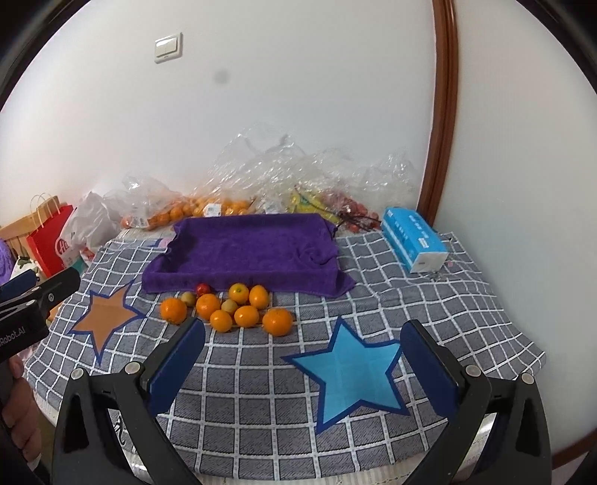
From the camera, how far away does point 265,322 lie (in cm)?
30.6

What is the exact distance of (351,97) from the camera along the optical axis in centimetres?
50.8

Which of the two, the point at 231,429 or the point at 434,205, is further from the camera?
the point at 434,205

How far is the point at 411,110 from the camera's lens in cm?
52.9

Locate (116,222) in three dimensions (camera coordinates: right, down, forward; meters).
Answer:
(-0.629, -0.105, 0.586)

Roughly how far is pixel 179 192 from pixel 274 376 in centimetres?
55.1

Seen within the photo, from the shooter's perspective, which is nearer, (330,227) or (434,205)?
(330,227)

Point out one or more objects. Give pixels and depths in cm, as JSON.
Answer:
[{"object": "fruits", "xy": [228, 308], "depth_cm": 32.5}, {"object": "purple towel-lined tray", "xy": [254, 246], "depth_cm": 47.9}, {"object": "checked cloth", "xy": [429, 299], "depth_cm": 34.9}]

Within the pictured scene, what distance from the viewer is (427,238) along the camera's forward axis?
16.24 inches

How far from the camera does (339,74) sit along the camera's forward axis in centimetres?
46.7

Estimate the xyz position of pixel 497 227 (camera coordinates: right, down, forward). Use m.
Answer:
(0.468, -0.065, 0.402)

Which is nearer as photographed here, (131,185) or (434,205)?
(131,185)

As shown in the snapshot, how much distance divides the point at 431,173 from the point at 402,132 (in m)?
0.160

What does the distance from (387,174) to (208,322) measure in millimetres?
560

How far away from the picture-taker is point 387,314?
0.328 m

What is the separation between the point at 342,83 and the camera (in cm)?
48.3

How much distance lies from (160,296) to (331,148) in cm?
55.6

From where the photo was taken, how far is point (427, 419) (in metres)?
0.198
